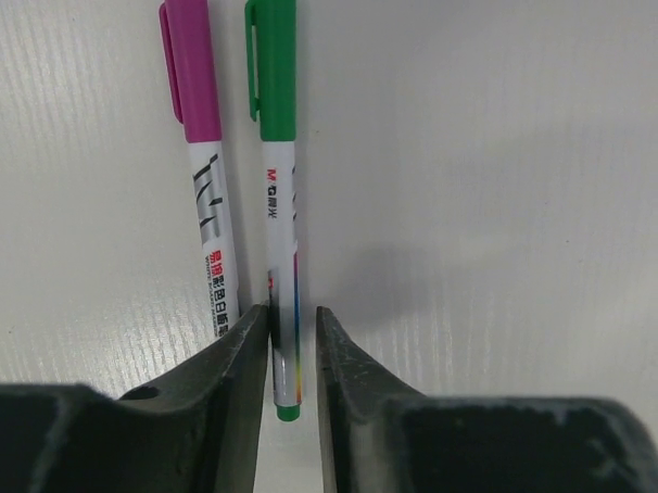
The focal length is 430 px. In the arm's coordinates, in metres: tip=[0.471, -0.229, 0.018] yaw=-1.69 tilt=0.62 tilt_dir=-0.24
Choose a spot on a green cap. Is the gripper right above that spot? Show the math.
Green cap: pixel (273, 16)
Going straight down, the gripper lands at: (311, 311)
Offset right in the image ~ -0.011 m
Offset up in the image ~ 0.092 m
Image right, in the arm's axes = (cos(yaw), sin(yaw)) = (cos(-1.69), sin(-1.69)) = (-0.119, -0.993)
Image up, in the arm's axes = (-sin(yaw), cos(yaw)) = (0.993, -0.119)
Move = offset right * image right + offset up * image up = -0.011 * (-0.119, -0.993) + 0.092 * (0.993, -0.119) = (0.093, 0.000) m
Goal = tip + move = (0.471, -0.229) + (0.093, 0.000) = (0.564, -0.229) m
Distance to move = sqrt(0.093**2 + 0.000**2) = 0.093 m
Lined up (within 0.02 m)? 0.093 >= 0.02, so no
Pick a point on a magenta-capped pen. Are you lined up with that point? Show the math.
Magenta-capped pen: pixel (186, 32)
Going straight down, the gripper lands at: (311, 311)
Offset right in the image ~ -0.036 m
Offset up in the image ~ 0.089 m
Image right, in the arm's axes = (cos(yaw), sin(yaw)) = (cos(-1.69), sin(-1.69)) = (-0.119, -0.993)
Image up, in the arm's axes = (-sin(yaw), cos(yaw)) = (0.993, -0.119)
Move = offset right * image right + offset up * image up = -0.036 * (-0.119, -0.993) + 0.089 * (0.993, -0.119) = (0.093, 0.025) m
Goal = tip + move = (0.471, -0.229) + (0.093, 0.025) = (0.564, -0.204) m
Distance to move = sqrt(0.093**2 + 0.025**2) = 0.096 m
Lined up (within 0.02 m)? 0.096 >= 0.02, so no
